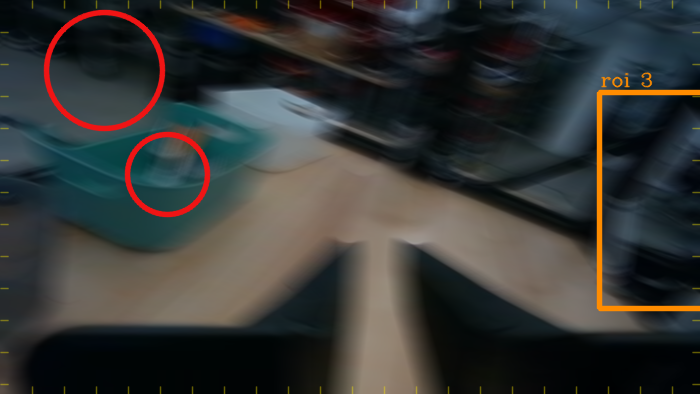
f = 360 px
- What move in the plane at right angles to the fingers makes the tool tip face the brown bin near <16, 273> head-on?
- 0.208m left; 0.055m down
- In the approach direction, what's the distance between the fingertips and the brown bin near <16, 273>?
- ~0.083m
